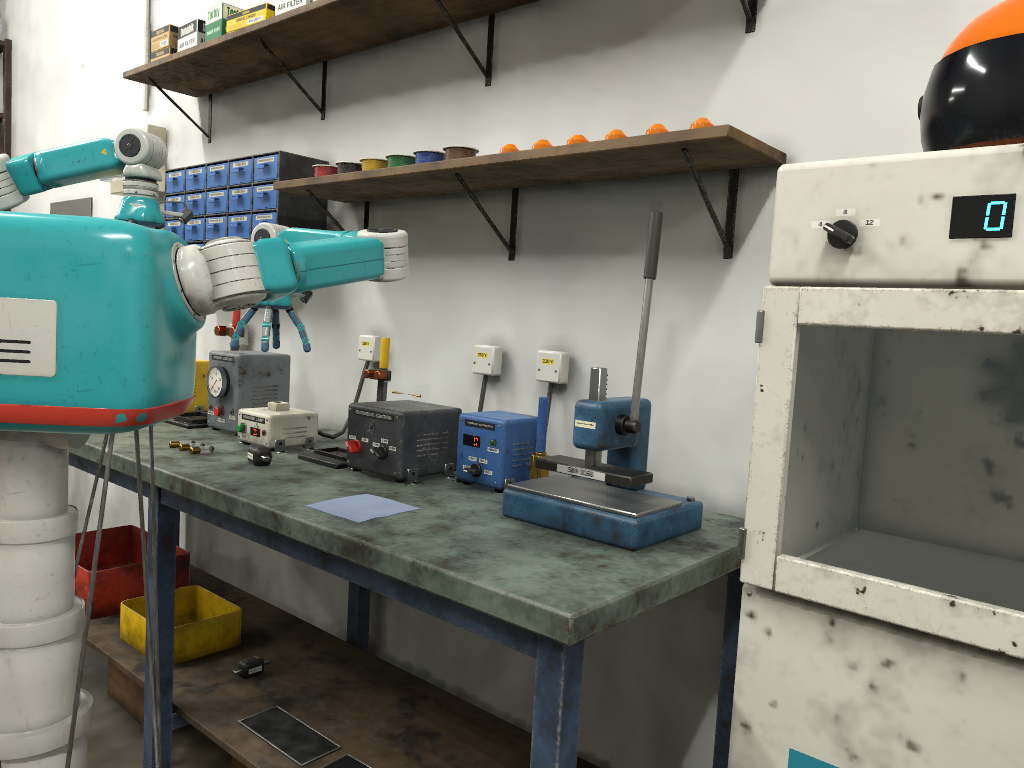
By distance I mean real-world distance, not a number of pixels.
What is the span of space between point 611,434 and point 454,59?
1152mm

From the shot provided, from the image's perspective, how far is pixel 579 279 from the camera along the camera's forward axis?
1.742m

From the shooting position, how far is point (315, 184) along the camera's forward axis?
1.972 meters

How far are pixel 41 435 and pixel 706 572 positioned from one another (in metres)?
1.010

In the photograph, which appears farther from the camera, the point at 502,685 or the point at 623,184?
the point at 502,685

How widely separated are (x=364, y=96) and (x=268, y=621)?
1.529 metres

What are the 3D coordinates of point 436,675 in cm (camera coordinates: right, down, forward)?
(-19.9, 77.0, 207.4)

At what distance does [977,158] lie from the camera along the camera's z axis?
0.828 metres

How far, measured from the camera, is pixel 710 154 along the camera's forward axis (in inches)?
54.59

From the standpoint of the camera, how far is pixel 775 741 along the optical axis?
0.987 metres

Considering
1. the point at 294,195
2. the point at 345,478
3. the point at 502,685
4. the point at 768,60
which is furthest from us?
the point at 294,195

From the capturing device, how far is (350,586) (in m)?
2.172

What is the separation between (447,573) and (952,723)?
621 millimetres

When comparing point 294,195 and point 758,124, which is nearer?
point 758,124

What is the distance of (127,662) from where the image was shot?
1.975 meters

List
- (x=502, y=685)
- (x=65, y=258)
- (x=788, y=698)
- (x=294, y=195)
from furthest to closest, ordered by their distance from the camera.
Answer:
1. (x=294, y=195)
2. (x=502, y=685)
3. (x=65, y=258)
4. (x=788, y=698)

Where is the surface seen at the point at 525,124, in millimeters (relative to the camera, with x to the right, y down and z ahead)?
(31, -605, 1832)

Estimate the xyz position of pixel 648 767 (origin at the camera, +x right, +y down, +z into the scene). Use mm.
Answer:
(288, 809, 1656)

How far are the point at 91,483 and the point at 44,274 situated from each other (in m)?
2.825

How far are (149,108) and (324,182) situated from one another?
157.2 cm

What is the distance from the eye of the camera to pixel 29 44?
3.874m

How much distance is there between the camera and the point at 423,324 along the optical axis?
2075mm

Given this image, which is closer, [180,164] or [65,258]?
[65,258]
